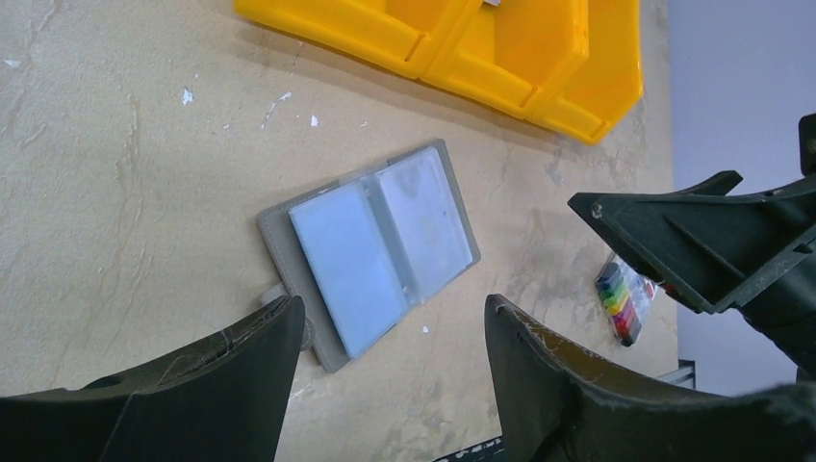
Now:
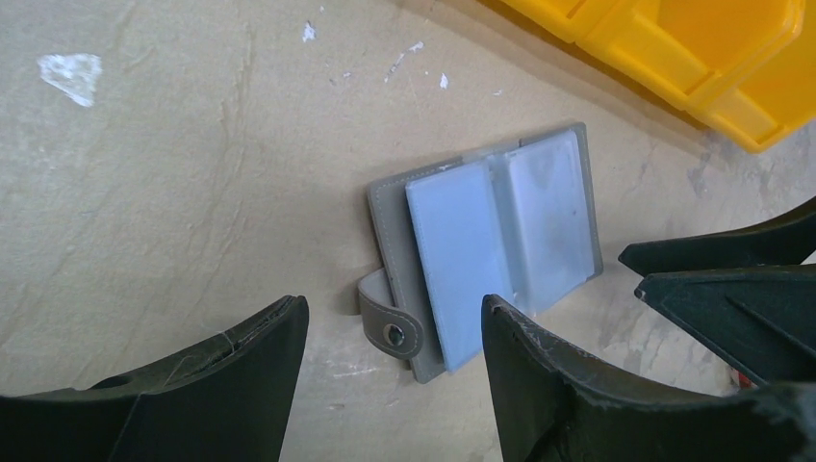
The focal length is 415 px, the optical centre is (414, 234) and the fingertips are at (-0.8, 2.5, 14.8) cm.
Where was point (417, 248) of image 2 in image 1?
[307, 261]
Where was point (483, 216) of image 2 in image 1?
[363, 226]
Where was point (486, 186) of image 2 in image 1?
[362, 202]
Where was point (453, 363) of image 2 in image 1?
[355, 352]
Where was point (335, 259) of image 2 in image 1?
[238, 280]
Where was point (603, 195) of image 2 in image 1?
[472, 195]
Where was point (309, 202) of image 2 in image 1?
[208, 236]
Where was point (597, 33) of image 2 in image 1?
[433, 69]
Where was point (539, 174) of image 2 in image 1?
[407, 186]
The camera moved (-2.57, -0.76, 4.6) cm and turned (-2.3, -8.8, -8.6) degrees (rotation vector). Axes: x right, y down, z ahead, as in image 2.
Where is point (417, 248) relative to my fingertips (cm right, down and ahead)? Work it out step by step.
Same point in image 1: (307, 261)
Lens distortion: small
Corrected for the turn = (307, 261) rotated by (2.3, 8.8, 8.6) degrees = (371, 233)
Shift in x = 371 - 417 = -46 px
Pixels from centre = 371 - 414 = -43 px
Depth = (focal length · move right - pixels from centre · move ahead) / shift = (415 · (-2.57) - (-43) · 4.6) / (-46) = (-1066.55 - (-197.8)) / (-46) = -868.75 / (-46) = 18.9 cm
Right of the camera = (x - centre x) · depth / focal length = (417 - 414) · 18.9 / 415 = 0.1 cm
Down from the camera = (y - centre y) · depth / focal length = (248 - 234) · 18.9 / 415 = 0.6 cm
From the fingertips = (right, down, depth) - fingertips = (0.1, 0.6, 18.9) - (-0.8, 2.5, 14.8) = (0.9, -1.9, 4.1) cm
Between the fingers? no
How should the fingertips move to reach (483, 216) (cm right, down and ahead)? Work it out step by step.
Same point in image 1: (363, 226)
Lens distortion: small
Corrected for the turn = (363, 226) rotated by (2.3, 8.8, 8.6) degrees = (430, 207)
Shift in x = 430 - 483 = -53 px
Pixels from centre = 430 - 414 = 16 px
Depth = (focal length · move right - pixels from centre · move ahead) / shift = (415 · (-2.57) - 16 · 4.6) / (-53) = (-1066.55 - 73.6) / (-53) = -1140.15 / (-53) = 21.5 cm
Right of the camera = (x - centre x) · depth / focal length = (483 - 414) · 21.5 / 415 = 3.6 cm
Down from the camera = (y - centre y) · depth / focal length = (216 - 234) · 21.5 / 415 = -0.9 cm
From the fingertips = (right, down, depth) - fingertips = (3.6, -0.9, 21.5) - (-0.8, 2.5, 14.8) = (4.4, -3.4, 6.7) cm
Between the fingers? no
